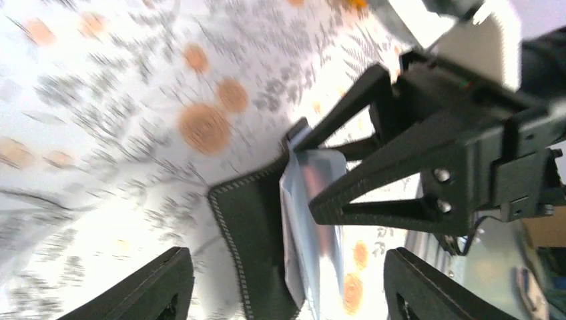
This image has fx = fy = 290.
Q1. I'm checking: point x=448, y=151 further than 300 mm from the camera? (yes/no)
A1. no

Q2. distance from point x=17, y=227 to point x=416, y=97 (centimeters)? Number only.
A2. 20.6

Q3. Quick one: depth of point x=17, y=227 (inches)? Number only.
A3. 5.2

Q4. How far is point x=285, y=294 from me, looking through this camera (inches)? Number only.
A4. 8.5

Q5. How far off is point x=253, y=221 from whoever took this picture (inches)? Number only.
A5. 8.3

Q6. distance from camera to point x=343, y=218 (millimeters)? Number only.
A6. 146

